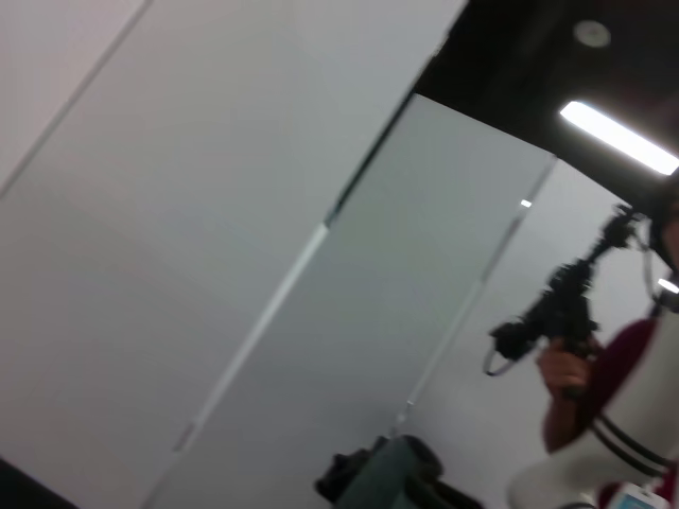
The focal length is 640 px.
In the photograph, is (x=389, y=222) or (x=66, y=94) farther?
(x=389, y=222)

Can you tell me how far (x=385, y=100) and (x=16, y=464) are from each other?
26.95 inches

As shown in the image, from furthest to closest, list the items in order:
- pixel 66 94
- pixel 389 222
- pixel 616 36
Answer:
pixel 616 36 > pixel 389 222 > pixel 66 94

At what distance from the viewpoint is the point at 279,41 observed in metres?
0.905

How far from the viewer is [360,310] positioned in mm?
1048

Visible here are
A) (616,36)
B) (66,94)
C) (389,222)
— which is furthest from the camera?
(616,36)

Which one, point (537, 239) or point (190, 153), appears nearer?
point (190, 153)

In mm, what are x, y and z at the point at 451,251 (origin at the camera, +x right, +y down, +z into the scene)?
(202, -9, 1097)

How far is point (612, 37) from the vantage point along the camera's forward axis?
3194 millimetres

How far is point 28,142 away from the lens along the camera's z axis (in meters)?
0.819

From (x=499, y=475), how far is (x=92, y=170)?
0.824 metres

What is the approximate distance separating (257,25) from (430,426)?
27.16 inches

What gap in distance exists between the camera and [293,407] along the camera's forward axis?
3.275 ft

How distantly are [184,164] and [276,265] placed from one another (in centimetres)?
18.3

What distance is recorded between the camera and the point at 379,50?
0.938 metres

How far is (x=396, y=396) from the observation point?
1.044 meters

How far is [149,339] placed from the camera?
0.844 meters

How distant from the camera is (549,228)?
1180mm

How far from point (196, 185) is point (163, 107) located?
0.363 feet

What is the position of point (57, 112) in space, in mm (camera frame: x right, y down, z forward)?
(-351, -185, 834)

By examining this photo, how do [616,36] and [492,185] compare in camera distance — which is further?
[616,36]

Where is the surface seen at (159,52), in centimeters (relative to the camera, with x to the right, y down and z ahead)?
(-23.0, -27.3, 86.6)

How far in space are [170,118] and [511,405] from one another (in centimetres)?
74.6
